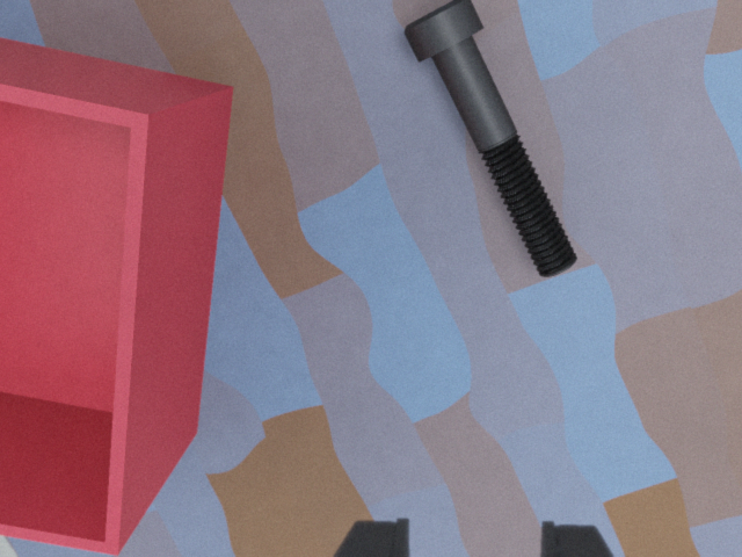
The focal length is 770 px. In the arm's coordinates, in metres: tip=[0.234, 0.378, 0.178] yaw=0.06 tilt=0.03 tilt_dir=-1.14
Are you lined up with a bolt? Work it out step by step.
Bolt: at (492, 129)
Spot straight below the gripper: (473, 211)
Error right in the image ≈ 0.006 m
Error up in the image ≈ 0.035 m
Image right, in the arm's axes = (cos(yaw), sin(yaw)) = (cos(0.06), sin(0.06)) = (0.998, 0.060)
Image up, in the arm's axes = (-sin(yaw), cos(yaw)) = (-0.060, 0.998)
Move = error right * image right + error up * image up = 0.006 * (0.998, 0.060) + 0.035 * (-0.060, 0.998) = (0.004, 0.035) m
Target = tip + move = (0.234, 0.378) + (0.004, 0.035) = (0.238, 0.413) m
Length of the move = sqrt(0.004^2 + 0.035^2) = 0.035 m
Lined up (within 0.02 m)? 0.035 >= 0.02, so no
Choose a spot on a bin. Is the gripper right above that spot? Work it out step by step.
Bin: at (73, 283)
Spot straight below the gripper: (473, 211)
Error right in the image ≈ -0.156 m
Error up in the image ≈ -0.029 m
Image right, in the arm's axes = (cos(yaw), sin(yaw)) = (cos(0.06), sin(0.06)) = (0.998, 0.060)
Image up, in the arm's axes = (-sin(yaw), cos(yaw)) = (-0.060, 0.998)
Move = error right * image right + error up * image up = -0.156 * (0.998, 0.060) + (-0.029) * (-0.060, 0.998) = (-0.154, -0.038) m
Target = tip + move = (0.234, 0.378) + (-0.154, -0.038) = (0.080, 0.340) m
Length of the move = sqrt((-0.154)^2 + (-0.038)^2) = 0.159 m
Lined up (within 0.02 m)? 0.159 >= 0.02, so no
